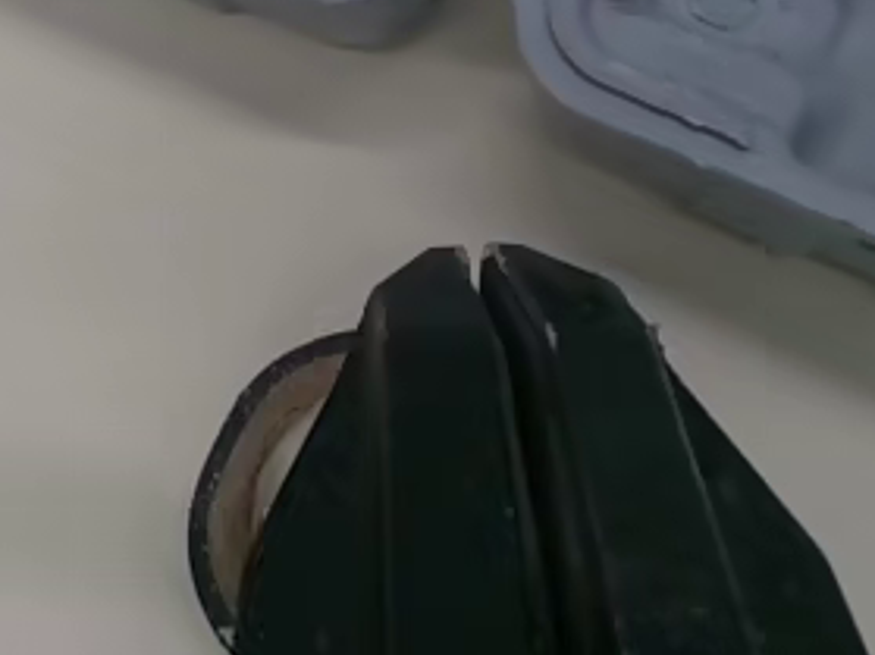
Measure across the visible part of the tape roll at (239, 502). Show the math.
Real span ≈ 2.9 cm
Edge pixels: (201, 601), (302, 345)
Span in the image = √((302 - 201)² + (601 - 345)²) = 275 px
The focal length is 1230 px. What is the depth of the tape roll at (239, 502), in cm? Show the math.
Distance = focal length · real span / span in the image = 1230 · 2.9 / 275 = 13.0 cm
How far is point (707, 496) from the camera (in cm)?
6.6
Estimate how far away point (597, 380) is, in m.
0.071
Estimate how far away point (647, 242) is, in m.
0.143
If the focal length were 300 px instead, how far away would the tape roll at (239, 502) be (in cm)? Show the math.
Distance = focal length · real span / span in the image = 300 · 2.9 / 275 = 3.2 cm
